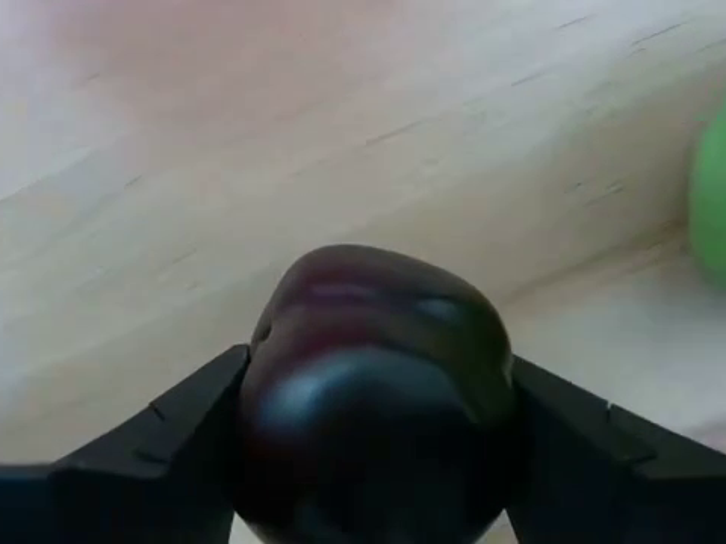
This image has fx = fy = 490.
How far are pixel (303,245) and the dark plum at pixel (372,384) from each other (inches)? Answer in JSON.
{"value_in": 2.4}
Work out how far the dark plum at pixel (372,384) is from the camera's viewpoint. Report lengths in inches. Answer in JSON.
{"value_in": 2.9}
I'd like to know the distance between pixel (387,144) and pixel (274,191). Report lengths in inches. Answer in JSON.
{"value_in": 1.2}
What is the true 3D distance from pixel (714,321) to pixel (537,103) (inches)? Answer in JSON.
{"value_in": 2.9}
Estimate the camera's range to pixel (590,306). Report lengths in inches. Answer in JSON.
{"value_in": 5.2}
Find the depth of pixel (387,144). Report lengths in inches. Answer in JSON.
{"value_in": 4.7}
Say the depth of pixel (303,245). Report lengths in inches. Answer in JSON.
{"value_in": 4.9}
